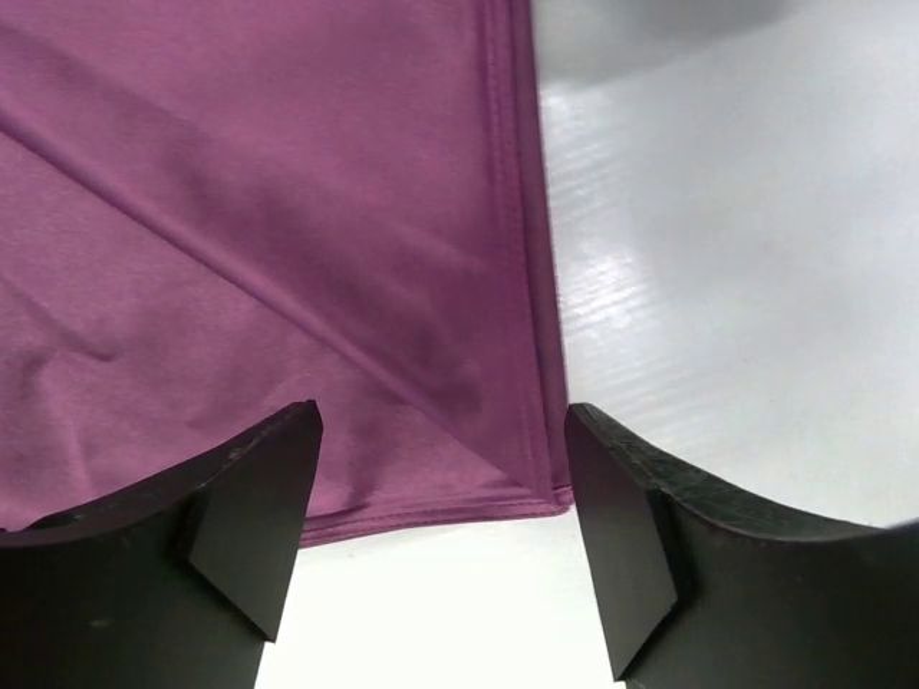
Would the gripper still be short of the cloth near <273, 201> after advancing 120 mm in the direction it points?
no

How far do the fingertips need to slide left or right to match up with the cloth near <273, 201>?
left by 5.5 cm

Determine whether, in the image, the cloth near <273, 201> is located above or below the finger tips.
above

